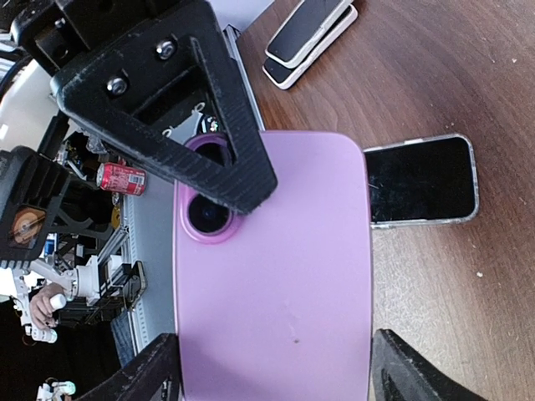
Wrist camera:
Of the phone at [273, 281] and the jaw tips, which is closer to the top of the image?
the phone at [273, 281]
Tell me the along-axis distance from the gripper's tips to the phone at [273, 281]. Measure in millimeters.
10
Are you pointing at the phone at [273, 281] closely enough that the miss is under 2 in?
yes
